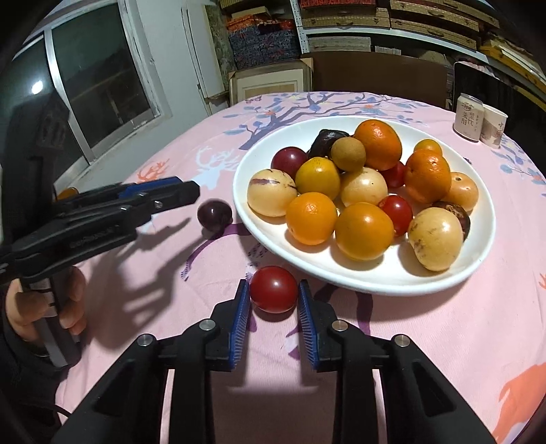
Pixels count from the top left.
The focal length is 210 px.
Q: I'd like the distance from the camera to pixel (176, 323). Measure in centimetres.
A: Around 13.8 cm
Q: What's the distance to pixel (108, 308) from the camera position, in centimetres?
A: Around 15.3 cm
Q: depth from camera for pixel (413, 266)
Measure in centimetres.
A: Around 12.3 cm
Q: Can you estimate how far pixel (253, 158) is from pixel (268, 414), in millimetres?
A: Around 224 mm
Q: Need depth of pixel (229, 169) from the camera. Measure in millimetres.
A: Around 273 mm
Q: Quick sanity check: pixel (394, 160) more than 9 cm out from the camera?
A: Yes
